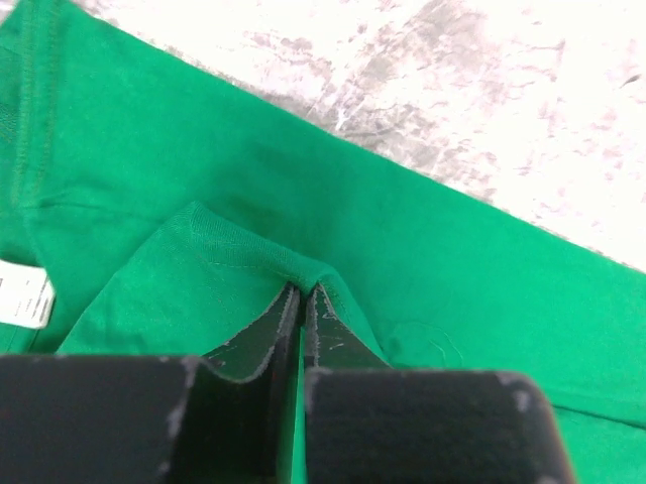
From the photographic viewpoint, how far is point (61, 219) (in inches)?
7.06

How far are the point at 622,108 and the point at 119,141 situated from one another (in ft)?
0.976

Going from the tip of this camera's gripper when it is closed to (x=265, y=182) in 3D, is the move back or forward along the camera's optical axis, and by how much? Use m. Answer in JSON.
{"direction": "forward", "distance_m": 0.053}

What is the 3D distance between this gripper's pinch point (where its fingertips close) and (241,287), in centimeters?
5.1

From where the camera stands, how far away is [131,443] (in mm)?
30

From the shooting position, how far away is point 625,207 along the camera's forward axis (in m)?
0.277

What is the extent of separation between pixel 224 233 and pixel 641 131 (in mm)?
279

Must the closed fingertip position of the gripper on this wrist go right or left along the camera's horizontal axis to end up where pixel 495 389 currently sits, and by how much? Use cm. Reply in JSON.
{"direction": "right", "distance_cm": 2.0}

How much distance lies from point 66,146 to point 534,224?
0.887ft

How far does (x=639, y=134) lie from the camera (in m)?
0.261

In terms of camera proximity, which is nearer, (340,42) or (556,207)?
(340,42)

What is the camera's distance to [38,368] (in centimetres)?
3.4

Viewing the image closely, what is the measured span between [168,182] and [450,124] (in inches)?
6.13

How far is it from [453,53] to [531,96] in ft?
0.192

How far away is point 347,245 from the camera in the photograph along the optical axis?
0.739 ft

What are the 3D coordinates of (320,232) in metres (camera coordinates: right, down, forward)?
(-0.001, -0.007, 0.220)

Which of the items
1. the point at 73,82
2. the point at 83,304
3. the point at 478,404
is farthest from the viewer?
the point at 83,304

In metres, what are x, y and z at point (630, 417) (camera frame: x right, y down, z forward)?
(0.262, 0.147, 0.332)

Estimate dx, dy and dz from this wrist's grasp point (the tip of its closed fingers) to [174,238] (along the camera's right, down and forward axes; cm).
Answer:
(-6.5, -2.1, 4.1)

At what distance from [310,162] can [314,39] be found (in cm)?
5.9

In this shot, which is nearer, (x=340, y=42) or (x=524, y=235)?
(x=340, y=42)

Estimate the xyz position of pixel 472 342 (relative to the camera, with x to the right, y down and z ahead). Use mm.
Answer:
(103, 67, 269)

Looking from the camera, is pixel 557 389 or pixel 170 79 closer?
pixel 170 79

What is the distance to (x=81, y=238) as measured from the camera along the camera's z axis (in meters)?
0.184

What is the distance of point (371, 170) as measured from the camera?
217mm

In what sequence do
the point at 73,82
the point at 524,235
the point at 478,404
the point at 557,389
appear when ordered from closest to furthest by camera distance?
the point at 478,404
the point at 73,82
the point at 524,235
the point at 557,389

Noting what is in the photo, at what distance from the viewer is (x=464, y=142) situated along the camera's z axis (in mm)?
229
